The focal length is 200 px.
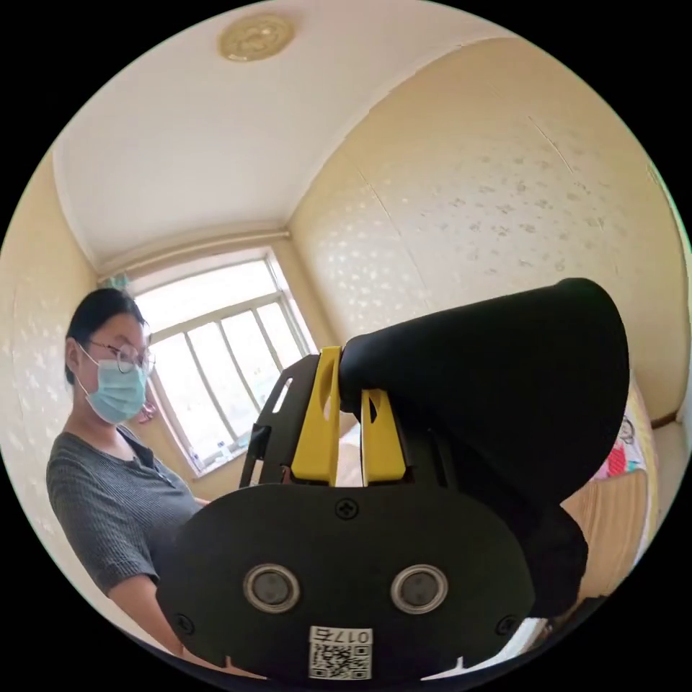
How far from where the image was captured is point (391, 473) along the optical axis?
59mm

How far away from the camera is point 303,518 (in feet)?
0.14

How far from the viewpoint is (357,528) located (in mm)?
40

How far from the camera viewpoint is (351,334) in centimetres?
226.2

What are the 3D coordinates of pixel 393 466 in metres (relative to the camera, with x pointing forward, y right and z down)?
(0.061, 0.015, 0.037)

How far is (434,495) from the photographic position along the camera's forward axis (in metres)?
0.05

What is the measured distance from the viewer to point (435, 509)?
4.2cm

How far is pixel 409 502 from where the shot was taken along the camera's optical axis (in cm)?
4.5

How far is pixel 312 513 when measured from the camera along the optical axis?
4.3cm

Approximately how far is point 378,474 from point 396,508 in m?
0.02

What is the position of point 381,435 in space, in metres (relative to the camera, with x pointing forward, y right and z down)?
(0.071, 0.013, 0.030)

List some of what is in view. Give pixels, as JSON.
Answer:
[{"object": "black pants", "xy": [498, 390]}]
